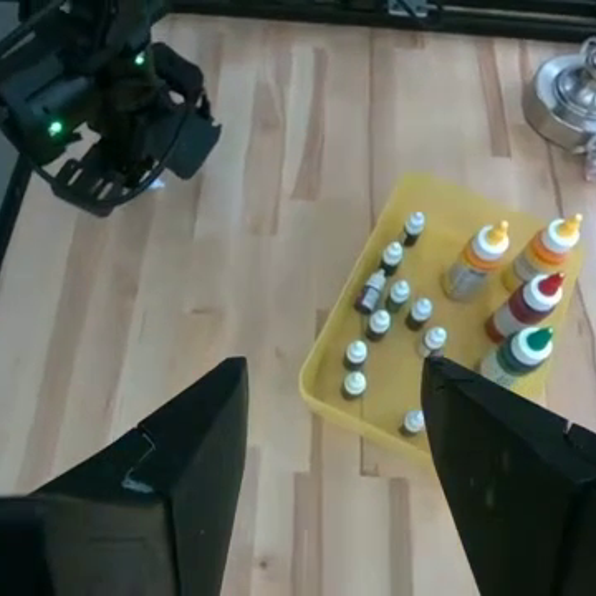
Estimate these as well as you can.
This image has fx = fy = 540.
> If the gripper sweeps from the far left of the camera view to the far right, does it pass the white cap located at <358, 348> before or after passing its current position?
after
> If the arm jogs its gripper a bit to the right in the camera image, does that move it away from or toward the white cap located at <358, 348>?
toward
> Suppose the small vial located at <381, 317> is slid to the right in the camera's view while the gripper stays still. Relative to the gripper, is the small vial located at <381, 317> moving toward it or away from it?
away from it
